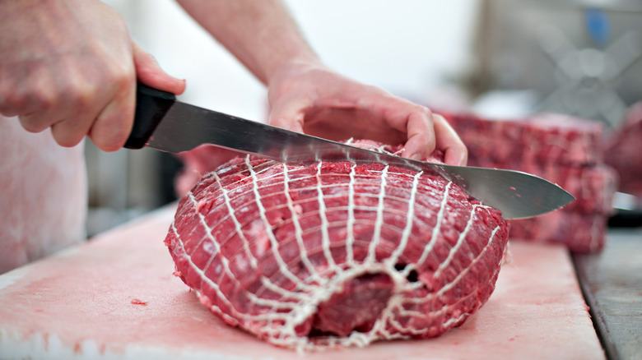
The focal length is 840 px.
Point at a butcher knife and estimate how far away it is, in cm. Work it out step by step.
Position in the image: (306, 149)
Opposite edges: (135, 116), (569, 201)
Apparent span = sqrt((569 - 135)^2 + (201 - 116)^2) = 442 px
True span ≈ 28.0 cm
Depth = focal length * true span / apparent span = 840 * 28.0 / 442 = 53.2 cm
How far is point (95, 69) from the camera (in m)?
0.472
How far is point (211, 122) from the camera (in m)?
0.521
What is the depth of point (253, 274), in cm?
47.1
